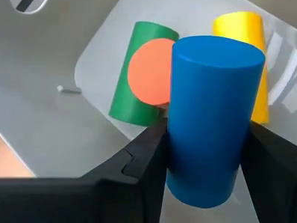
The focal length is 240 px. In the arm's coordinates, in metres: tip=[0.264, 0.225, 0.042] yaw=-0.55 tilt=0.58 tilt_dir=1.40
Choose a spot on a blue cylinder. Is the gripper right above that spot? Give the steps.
Blue cylinder: pixel (216, 96)
Spot straight below the gripper: (202, 133)
Error right in the picture ≈ 0.010 m
Error up in the picture ≈ 0.011 m
Picture right, in the arm's axes = (cos(yaw), sin(yaw)) = (cos(-0.55), sin(-0.55)) = (0.853, -0.523)
Picture up, in the arm's axes = (-sin(yaw), cos(yaw)) = (0.523, 0.853)
Move = error right · picture right + error up · picture up = 0.010 · (0.853, -0.523) + 0.011 · (0.523, 0.853) = (0.014, 0.004) m
Goal = tip + move = (0.264, 0.225) + (0.014, 0.004) = (0.278, 0.229) m
Length of the move = √(0.014² + 0.004²) = 0.015 m
Lined up (within 0.02 m)? 0.015 < 0.02, so yes
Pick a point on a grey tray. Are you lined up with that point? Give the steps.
Grey tray: pixel (6, 51)
Spot straight below the gripper: (202, 133)
Error right in the picture ≈ -0.117 m
Error up in the picture ≈ 0.049 m
Picture right, in the arm's axes = (cos(yaw), sin(yaw)) = (cos(-0.55), sin(-0.55)) = (0.853, -0.523)
Picture up, in the arm's axes = (-sin(yaw), cos(yaw)) = (0.523, 0.853)
Move = error right · picture right + error up · picture up = -0.117 · (0.853, -0.523) + 0.049 · (0.523, 0.853) = (-0.074, 0.103) m
Goal = tip + move = (0.264, 0.225) + (-0.074, 0.103) = (0.190, 0.328) m
Length of the move = √((-0.074)² + 0.103²) = 0.127 m
Lined up (within 0.02 m)? 0.127 ≥ 0.02, so no
